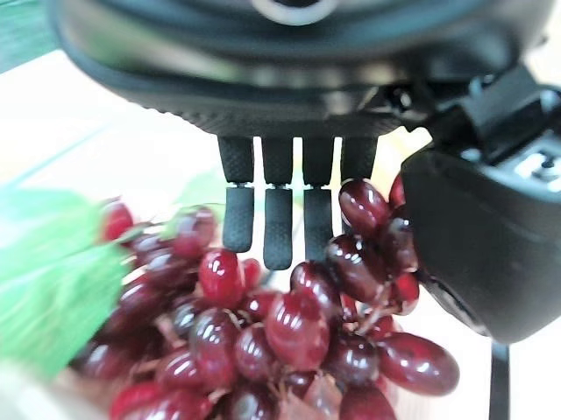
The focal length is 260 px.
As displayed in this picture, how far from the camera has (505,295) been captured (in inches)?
2.75

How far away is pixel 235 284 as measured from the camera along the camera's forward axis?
4.71 inches

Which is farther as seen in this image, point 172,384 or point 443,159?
point 172,384

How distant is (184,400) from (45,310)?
0.076 metres

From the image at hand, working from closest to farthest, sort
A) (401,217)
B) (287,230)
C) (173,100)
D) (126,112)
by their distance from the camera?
(173,100) → (401,217) → (287,230) → (126,112)

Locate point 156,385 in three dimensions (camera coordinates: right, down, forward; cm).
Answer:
(-5.1, 6.2, 9.8)

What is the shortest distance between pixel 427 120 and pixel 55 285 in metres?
0.164

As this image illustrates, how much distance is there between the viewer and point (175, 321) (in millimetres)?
122

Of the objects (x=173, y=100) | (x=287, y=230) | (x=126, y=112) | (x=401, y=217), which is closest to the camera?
(x=173, y=100)

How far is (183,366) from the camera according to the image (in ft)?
0.322

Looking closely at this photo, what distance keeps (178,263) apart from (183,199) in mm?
106

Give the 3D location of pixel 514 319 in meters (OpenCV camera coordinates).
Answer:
(0.059, 0.027, 0.071)

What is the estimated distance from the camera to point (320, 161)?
0.114 m

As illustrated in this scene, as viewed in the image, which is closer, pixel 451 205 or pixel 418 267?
pixel 451 205

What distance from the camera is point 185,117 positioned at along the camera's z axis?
7.1cm

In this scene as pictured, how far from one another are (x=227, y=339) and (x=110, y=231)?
100mm

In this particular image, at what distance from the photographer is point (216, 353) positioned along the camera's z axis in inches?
3.75

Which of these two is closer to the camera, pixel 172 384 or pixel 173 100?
pixel 173 100

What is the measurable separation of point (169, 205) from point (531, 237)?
0.234 metres

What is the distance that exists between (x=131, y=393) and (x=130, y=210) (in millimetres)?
110

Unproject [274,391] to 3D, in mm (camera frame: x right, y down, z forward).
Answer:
(-7, 61, 95)

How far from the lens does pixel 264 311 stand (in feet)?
0.384

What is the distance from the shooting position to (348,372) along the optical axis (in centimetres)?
9.1
